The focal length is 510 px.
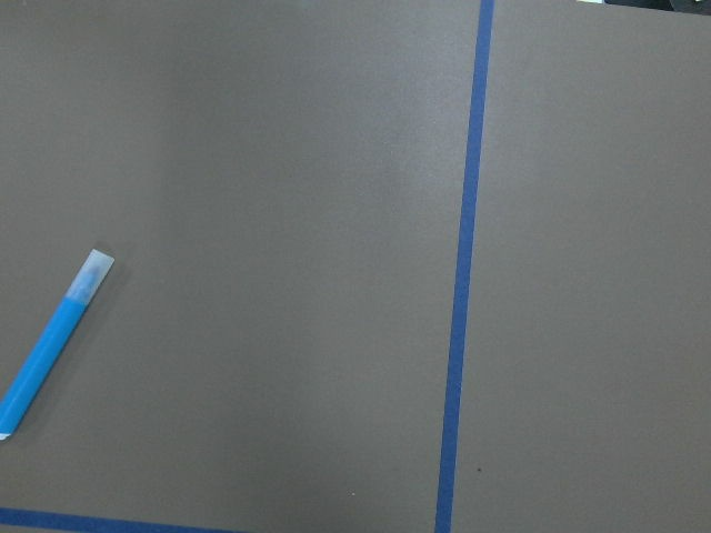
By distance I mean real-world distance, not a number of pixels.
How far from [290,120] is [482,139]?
0.455ft

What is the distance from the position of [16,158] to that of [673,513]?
506 mm

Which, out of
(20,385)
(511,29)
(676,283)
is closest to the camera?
(20,385)

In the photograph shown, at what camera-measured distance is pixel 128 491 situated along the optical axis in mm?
328

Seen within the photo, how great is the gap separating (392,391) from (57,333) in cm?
22.2

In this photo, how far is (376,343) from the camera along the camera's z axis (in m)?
0.345

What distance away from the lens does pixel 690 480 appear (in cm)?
33.8

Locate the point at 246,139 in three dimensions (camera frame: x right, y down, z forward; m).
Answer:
(-0.078, -0.089, 0.364)

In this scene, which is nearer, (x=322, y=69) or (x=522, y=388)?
(x=522, y=388)

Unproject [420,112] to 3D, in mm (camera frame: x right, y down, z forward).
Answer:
(47, -110, 371)

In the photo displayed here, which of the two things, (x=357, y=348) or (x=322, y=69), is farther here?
(x=322, y=69)

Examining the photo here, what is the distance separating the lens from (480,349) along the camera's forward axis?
34.7cm

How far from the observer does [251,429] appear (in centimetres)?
33.5

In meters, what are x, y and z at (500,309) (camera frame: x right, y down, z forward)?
(0.099, 0.031, 0.351)

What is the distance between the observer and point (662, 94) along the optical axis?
1.240ft

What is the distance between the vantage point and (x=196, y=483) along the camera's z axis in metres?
0.329

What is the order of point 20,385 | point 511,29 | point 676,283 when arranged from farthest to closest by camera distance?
point 511,29
point 676,283
point 20,385

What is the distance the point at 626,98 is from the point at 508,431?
10.07 inches

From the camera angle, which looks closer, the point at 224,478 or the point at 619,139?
the point at 224,478

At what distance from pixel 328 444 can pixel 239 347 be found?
0.285 ft

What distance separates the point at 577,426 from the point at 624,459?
0.037 metres

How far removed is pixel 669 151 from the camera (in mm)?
372

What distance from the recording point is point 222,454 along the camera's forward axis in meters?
0.332
